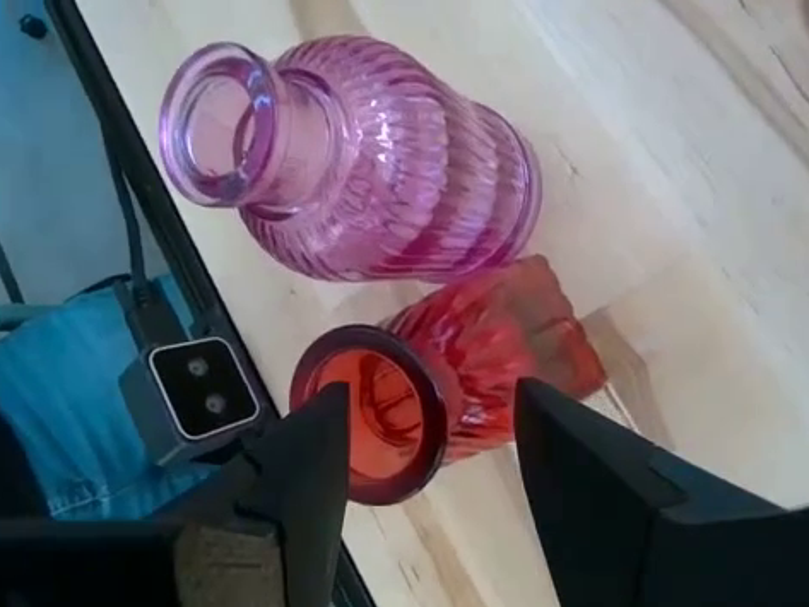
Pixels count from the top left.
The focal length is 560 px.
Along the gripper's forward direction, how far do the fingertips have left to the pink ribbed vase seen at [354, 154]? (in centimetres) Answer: Estimated 2.8 cm.
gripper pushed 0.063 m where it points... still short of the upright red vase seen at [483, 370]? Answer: No.
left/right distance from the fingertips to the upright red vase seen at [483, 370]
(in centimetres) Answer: I'd say 1.4 cm right.
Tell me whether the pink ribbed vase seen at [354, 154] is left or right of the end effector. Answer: My answer: left.
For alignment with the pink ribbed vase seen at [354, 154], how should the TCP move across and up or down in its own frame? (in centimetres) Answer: Shift 1.6 cm left and 4.5 cm up.
